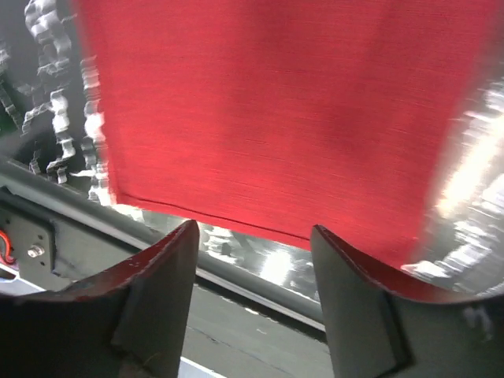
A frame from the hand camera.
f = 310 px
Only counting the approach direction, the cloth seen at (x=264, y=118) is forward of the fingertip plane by 8.8 cm.
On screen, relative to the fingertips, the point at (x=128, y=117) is higher.
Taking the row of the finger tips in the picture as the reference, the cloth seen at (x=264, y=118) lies above it.
